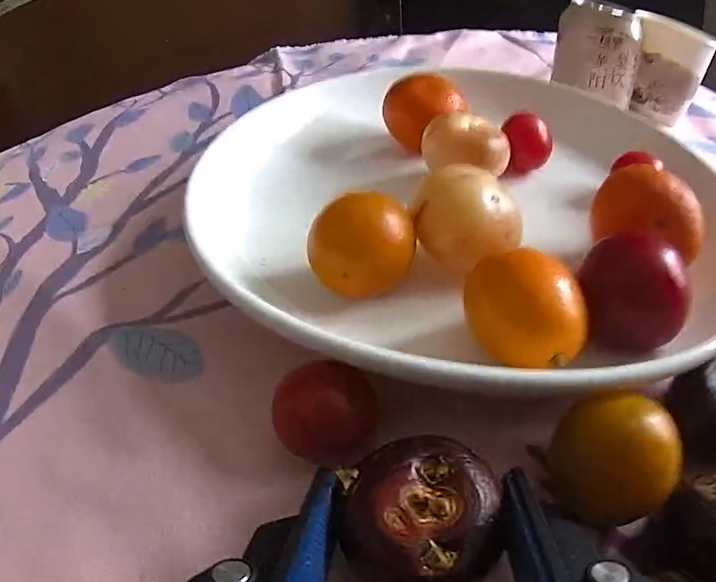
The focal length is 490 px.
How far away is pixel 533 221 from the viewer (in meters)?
0.217

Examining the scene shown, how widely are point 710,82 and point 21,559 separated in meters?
1.772

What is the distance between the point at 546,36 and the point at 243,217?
475 mm

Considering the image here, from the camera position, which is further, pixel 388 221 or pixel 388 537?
pixel 388 221

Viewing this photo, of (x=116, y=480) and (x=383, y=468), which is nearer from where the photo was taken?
(x=383, y=468)

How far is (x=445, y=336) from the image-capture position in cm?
16.1

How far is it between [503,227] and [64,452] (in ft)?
0.572

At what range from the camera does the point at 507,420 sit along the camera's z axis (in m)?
0.144

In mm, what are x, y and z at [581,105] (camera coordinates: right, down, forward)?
(136, -123, 271)

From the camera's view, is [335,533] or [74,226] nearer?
[335,533]

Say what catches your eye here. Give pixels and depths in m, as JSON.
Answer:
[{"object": "red fruit", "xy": [325, 407], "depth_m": 0.124}, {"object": "dark purple mangosteen", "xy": [423, 514], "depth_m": 0.098}, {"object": "white plate", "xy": [268, 174], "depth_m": 0.234}, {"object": "yellow-orange fruit", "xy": [617, 447], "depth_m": 0.101}]

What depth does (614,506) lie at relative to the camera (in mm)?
100

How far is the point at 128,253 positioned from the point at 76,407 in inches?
3.62

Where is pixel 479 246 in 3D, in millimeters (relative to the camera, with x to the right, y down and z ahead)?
(42, -16, 165)

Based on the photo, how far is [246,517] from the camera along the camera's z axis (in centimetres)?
12.4

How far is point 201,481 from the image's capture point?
133 millimetres

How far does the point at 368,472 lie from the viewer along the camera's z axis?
0.109 m

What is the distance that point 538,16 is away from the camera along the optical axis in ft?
3.124
